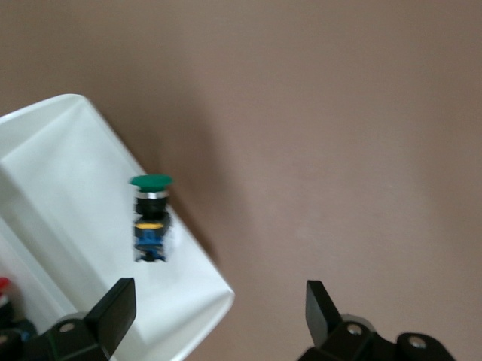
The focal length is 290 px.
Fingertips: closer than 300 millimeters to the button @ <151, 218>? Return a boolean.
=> true
